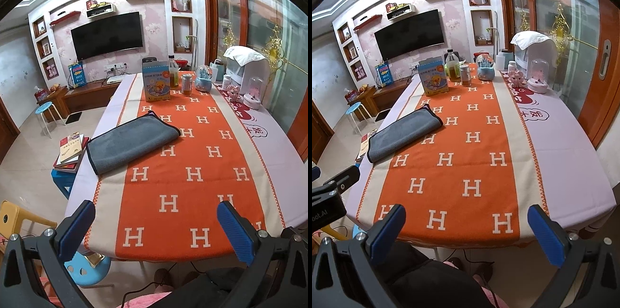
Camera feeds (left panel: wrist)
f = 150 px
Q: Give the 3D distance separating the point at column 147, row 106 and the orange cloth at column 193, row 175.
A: 16.1 inches.
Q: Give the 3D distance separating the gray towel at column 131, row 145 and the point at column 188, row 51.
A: 84.3 inches.
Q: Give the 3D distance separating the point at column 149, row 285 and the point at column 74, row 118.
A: 96.2 inches.
